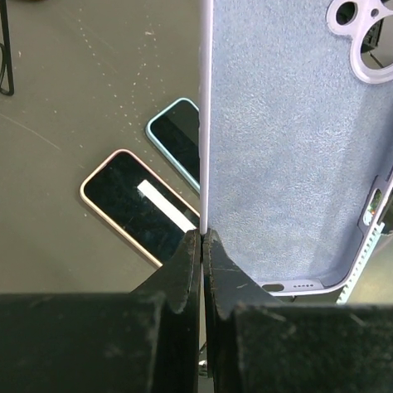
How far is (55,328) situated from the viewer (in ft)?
0.106

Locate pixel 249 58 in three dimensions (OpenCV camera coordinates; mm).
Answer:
(17, -43, 101)

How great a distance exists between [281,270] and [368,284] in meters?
0.362

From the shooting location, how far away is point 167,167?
0.394 meters

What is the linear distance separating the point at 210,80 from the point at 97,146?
298mm

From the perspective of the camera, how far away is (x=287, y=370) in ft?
0.096

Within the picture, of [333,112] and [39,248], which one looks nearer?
[333,112]

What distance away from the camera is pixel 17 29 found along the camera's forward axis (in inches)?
14.54

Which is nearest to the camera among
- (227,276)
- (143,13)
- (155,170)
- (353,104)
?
(227,276)

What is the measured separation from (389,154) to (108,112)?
32.8 cm

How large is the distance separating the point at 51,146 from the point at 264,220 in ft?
0.946

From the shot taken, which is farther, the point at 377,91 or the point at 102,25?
the point at 102,25

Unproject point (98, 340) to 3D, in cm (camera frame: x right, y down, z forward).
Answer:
(-0.9, 1.4, 3.1)

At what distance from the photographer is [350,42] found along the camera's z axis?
99 mm

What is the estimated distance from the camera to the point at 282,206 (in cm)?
13.8

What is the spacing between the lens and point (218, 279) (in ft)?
0.290

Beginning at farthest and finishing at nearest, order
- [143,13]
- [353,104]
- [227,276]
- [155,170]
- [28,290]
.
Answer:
[143,13]
[155,170]
[28,290]
[353,104]
[227,276]

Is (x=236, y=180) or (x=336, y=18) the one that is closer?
(x=336, y=18)

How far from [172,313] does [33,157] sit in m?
0.350

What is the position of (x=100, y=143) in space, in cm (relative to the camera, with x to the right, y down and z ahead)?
(-10.9, -6.0, 37.1)

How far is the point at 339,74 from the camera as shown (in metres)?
0.105

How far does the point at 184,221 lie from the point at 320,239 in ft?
0.764

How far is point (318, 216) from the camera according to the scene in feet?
0.468
